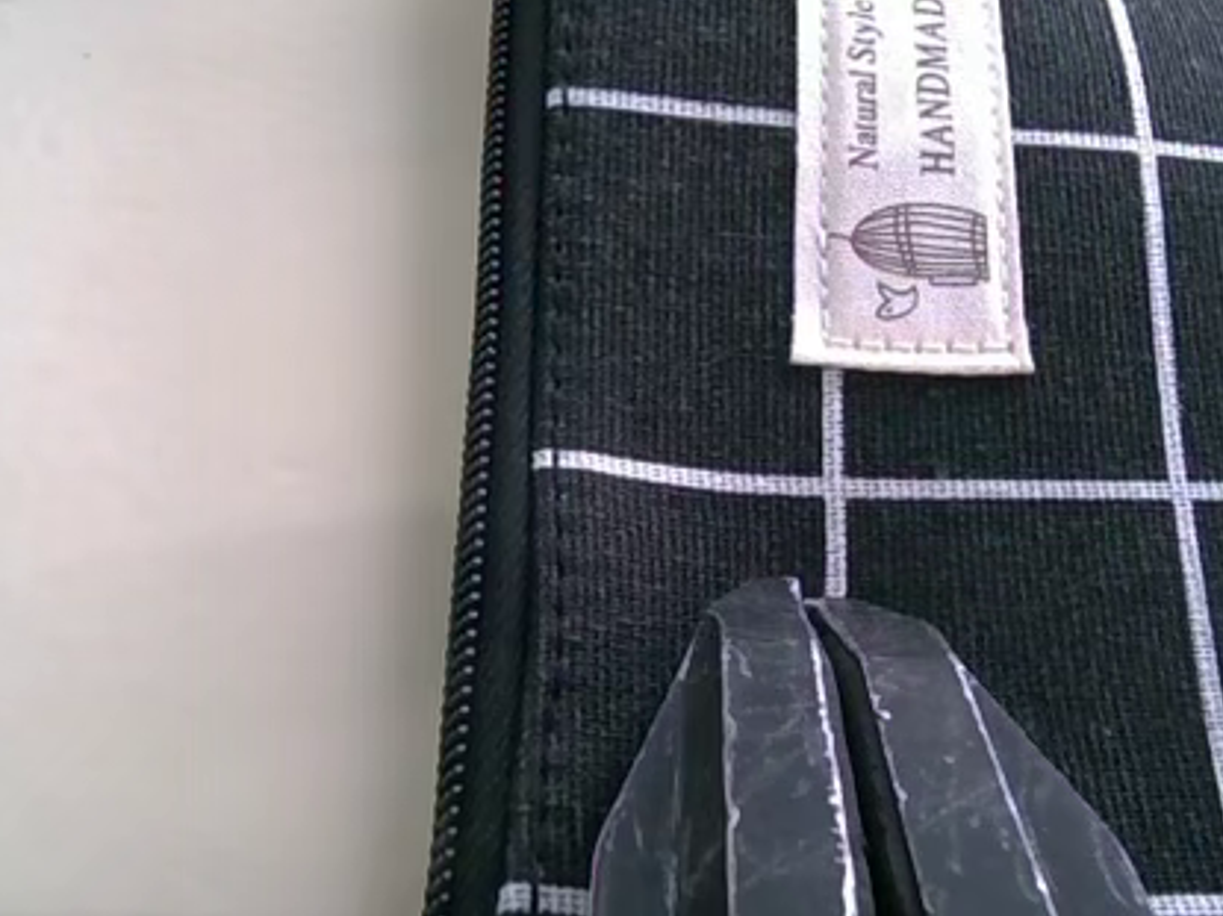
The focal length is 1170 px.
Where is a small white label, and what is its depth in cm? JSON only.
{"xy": [903, 148], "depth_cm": 12.1}
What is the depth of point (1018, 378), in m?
0.116
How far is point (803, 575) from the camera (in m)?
0.105
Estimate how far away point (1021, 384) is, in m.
0.116
